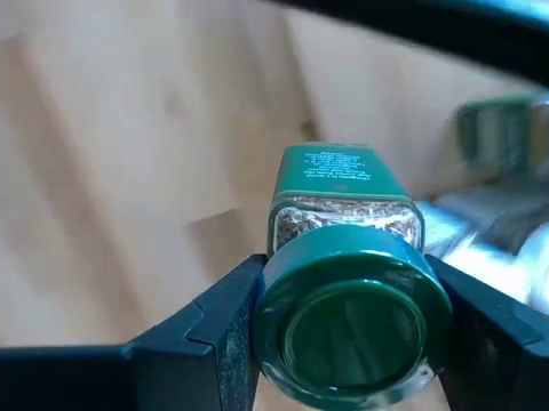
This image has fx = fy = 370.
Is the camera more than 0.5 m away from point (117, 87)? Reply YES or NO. NO
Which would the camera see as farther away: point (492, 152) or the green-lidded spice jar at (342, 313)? Point (492, 152) is more distant.
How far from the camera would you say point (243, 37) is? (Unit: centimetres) 27.1 cm from the camera.
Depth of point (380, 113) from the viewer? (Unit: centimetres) Approximately 24.1 cm.
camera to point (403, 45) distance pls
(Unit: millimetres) Maybe 232 mm.
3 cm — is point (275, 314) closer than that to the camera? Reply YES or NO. NO
